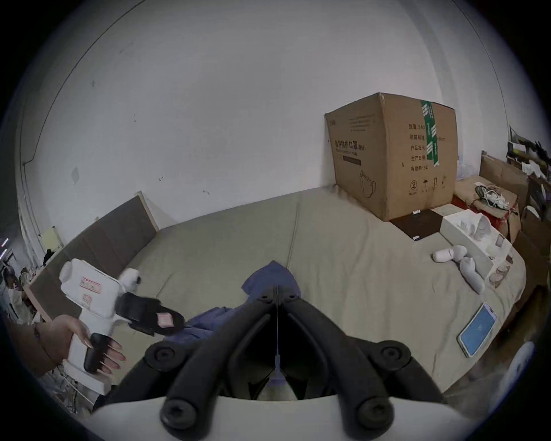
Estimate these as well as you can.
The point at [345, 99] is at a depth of 32.8 in.
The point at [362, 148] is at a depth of 24.2 in.
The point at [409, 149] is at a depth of 17.1 in.
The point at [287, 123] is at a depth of 36.2 in.
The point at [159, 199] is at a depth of 43.5 in.
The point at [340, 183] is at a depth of 39.8 in.
